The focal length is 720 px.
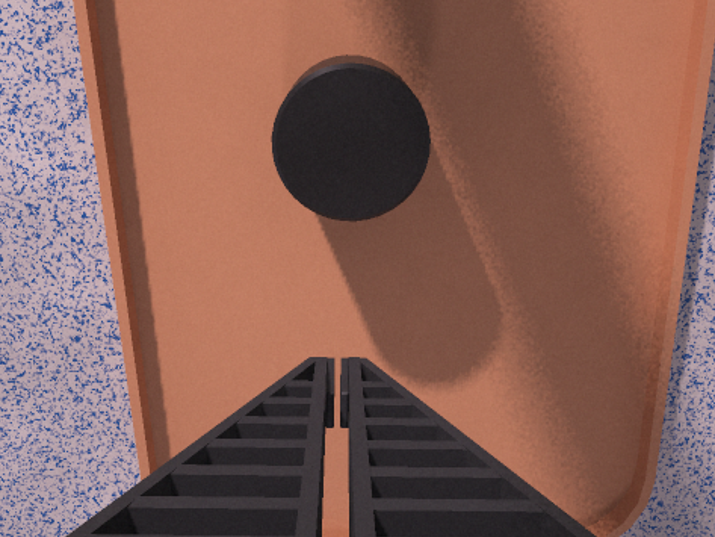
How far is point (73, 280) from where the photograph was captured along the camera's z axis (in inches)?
10.19

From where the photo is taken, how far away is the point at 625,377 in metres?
0.27

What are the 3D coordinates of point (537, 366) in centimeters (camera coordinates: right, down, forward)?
(6.7, 3.7, 27.1)

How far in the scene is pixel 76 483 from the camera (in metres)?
0.29

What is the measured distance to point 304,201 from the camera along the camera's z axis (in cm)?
20.9

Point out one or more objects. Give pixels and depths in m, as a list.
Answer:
- tray (505,204): 0.249 m
- cylinder (351,139): 0.203 m

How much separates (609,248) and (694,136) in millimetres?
46

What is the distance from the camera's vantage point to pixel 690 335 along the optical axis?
0.27m

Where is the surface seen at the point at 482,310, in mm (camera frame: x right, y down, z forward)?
(45, 15, 262)

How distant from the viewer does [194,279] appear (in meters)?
0.26

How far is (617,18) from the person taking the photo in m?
0.23

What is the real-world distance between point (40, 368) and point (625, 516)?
23.2 centimetres

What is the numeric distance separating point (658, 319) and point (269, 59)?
16.4 cm

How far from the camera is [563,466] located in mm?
286
